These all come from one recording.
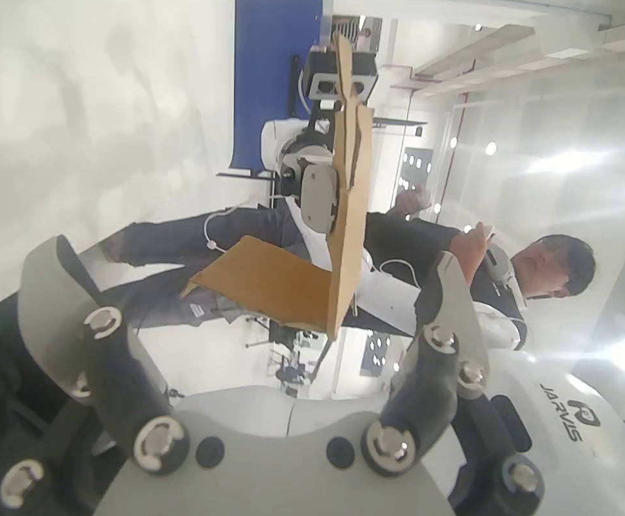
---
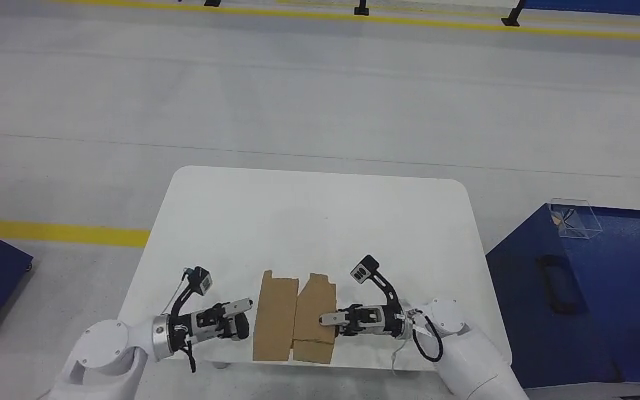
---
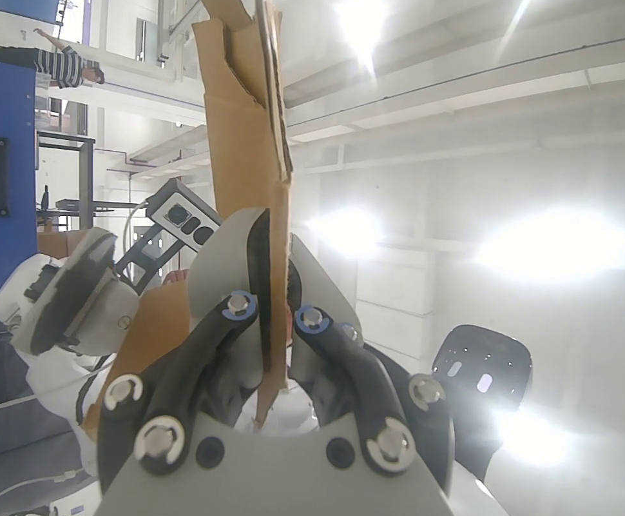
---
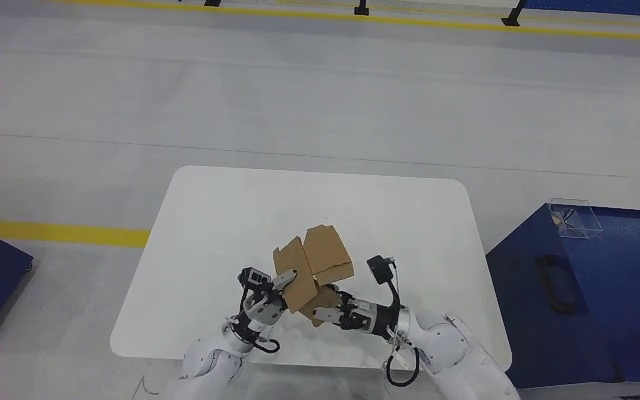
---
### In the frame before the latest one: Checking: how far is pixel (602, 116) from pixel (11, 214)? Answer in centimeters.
517.5 centimetres.

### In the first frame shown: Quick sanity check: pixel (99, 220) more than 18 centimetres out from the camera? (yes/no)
Yes.

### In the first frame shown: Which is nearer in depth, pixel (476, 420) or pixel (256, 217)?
Pixel (476, 420).

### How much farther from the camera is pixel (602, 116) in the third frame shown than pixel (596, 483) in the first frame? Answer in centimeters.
322.9 centimetres.

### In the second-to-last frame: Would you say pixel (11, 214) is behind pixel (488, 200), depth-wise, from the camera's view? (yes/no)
No.

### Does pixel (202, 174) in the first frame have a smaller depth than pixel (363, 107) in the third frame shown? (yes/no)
Yes.

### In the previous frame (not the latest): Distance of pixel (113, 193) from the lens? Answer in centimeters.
665.9 centimetres.

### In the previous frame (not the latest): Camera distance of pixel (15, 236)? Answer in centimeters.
48.3 centimetres.

